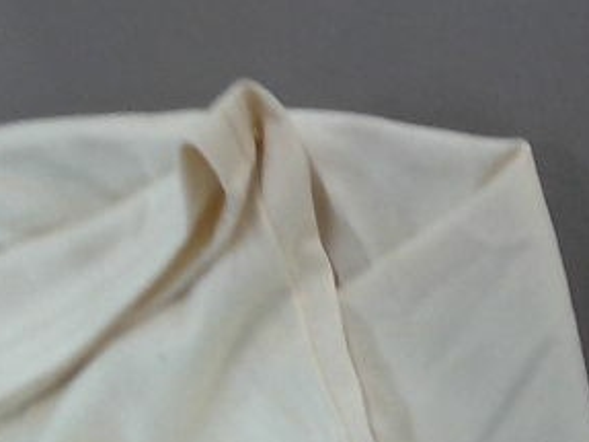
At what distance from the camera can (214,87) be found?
0.839ft

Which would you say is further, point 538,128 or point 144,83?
point 144,83

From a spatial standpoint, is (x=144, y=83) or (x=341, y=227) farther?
(x=144, y=83)

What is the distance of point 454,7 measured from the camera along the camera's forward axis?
0.770ft

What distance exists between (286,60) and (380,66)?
2.6cm

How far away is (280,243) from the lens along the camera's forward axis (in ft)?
0.80

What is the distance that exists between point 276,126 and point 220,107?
1.6 centimetres

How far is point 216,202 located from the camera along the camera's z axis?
24.8 centimetres

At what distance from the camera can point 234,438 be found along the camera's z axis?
0.810ft

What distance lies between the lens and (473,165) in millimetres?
235

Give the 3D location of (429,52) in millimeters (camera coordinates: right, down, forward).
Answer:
(34, -43, 237)

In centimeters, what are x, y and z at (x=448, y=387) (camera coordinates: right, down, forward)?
(3.8, 4.1, 23.7)

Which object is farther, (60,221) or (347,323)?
(60,221)

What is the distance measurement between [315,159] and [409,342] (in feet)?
0.17

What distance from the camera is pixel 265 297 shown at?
0.803 feet

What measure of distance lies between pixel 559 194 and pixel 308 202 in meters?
0.06

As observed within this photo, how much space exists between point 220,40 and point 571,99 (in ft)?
0.31

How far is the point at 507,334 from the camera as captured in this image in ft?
0.76

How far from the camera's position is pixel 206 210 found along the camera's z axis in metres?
0.25

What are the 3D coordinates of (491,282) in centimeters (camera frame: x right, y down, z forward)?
(4.8, 1.5, 23.1)

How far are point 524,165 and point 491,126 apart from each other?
0.01 metres
